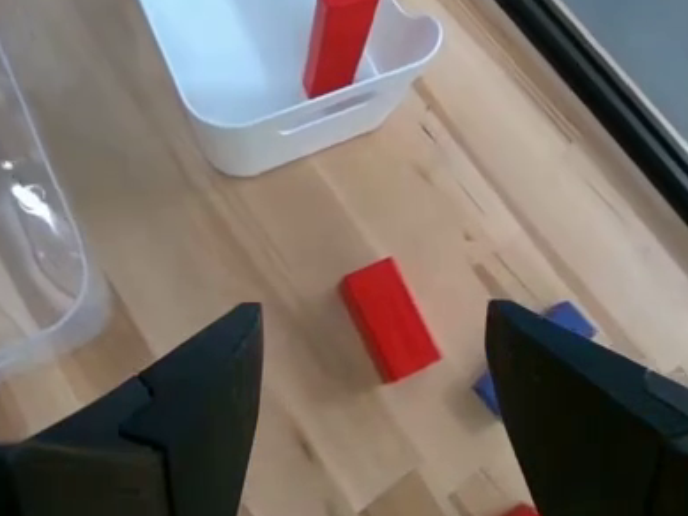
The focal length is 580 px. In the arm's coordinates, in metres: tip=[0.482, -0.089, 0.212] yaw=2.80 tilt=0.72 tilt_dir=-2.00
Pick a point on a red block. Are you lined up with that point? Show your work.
Red block: at (374, 288)
Spot straight below the gripper: (318, 397)
Error right in the image ≈ 0.027 m
Error up in the image ≈ 0.054 m
Image right, in the arm's axes = (cos(yaw), sin(yaw)) = (cos(2.80), sin(2.80)) = (-0.942, 0.335)
Image up, in the arm's axes = (-sin(yaw), cos(yaw)) = (-0.335, -0.942)
Move = error right × image right + error up × image up = 0.027 × (-0.942, 0.335) + 0.054 × (-0.335, -0.942) = (-0.044, -0.042) m
Target = tip + move = (0.482, -0.089) + (-0.044, -0.042) = (0.438, -0.131) m
Distance to move = √((-0.044)² + (-0.042)²) = 0.061 m
Lined up (within 0.02 m)? 0.061 ≥ 0.02, so no
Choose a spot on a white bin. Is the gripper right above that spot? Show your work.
White bin: at (229, 6)
Spot straight below the gripper: (318, 397)
Error right in the image ≈ -0.062 m
Error up in the image ≈ 0.250 m
Image right, in the arm's axes = (cos(yaw), sin(yaw)) = (cos(2.80), sin(2.80)) = (-0.942, 0.335)
Image up, in the arm's axes = (-sin(yaw), cos(yaw)) = (-0.335, -0.942)
Move = error right × image right + error up × image up = -0.062 × (-0.942, 0.335) + 0.250 × (-0.335, -0.942) = (-0.025, -0.256) m
Target = tip + move = (0.482, -0.089) + (-0.025, -0.256) = (0.457, -0.345) m
Distance to move = √((-0.025)² + (-0.256)²) = 0.257 m
Lined up (within 0.02 m)? 0.257 ≥ 0.02, so no
